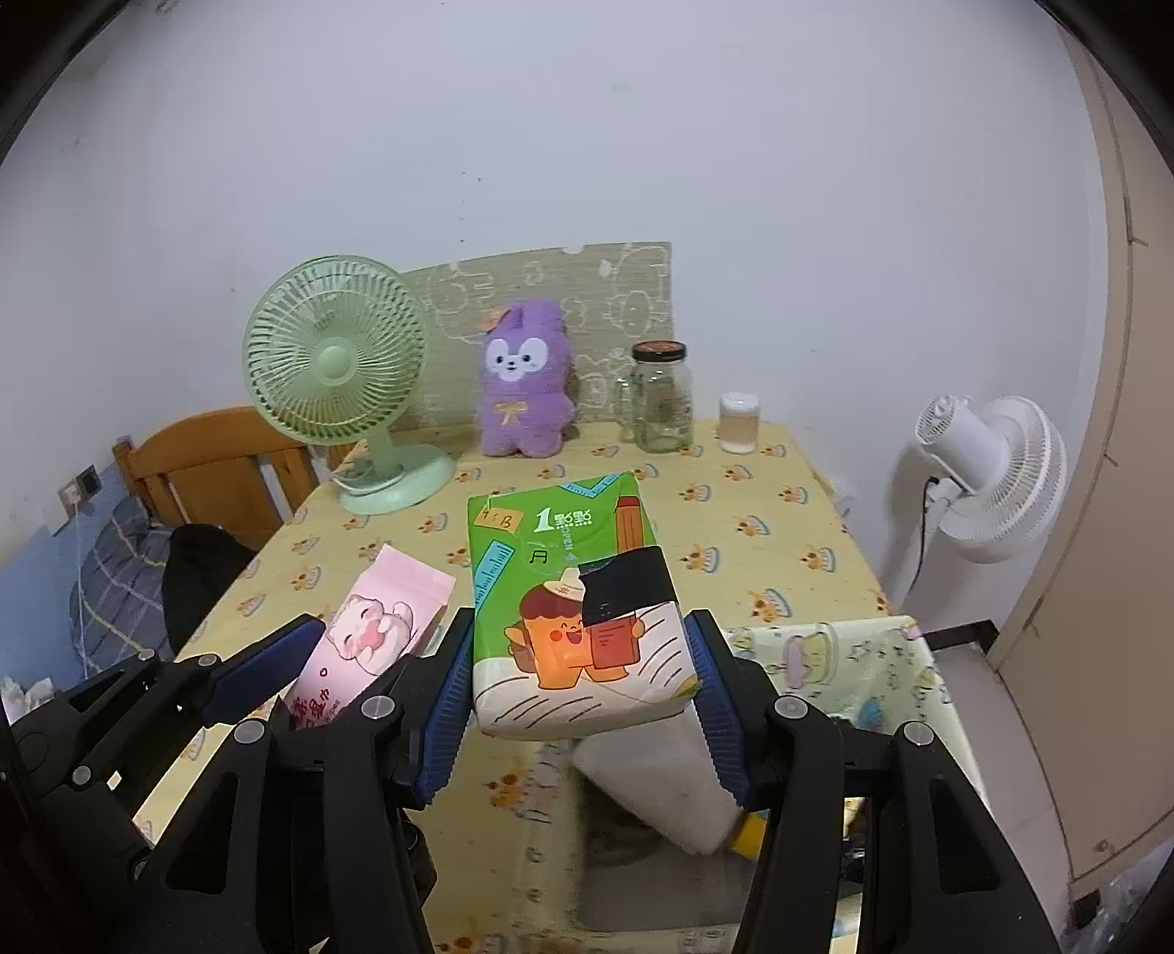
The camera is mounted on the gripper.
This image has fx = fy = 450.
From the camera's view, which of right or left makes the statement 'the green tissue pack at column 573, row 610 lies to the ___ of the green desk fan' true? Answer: Right
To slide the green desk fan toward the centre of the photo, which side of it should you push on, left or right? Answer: Left
